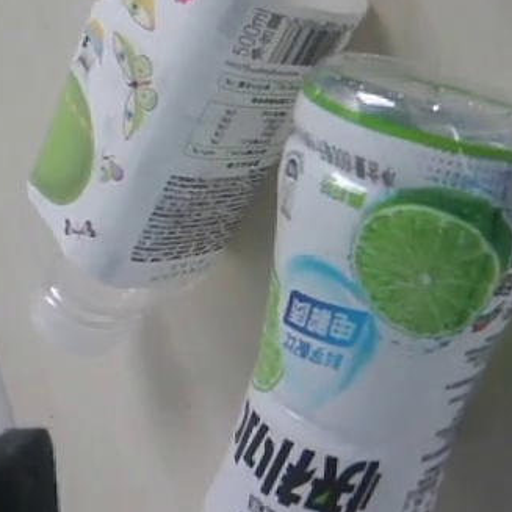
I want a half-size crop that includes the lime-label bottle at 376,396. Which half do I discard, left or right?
Left.
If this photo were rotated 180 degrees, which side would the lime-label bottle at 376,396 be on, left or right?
Left.
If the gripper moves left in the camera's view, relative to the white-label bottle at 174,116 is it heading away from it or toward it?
Toward it.
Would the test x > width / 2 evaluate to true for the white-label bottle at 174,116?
No.
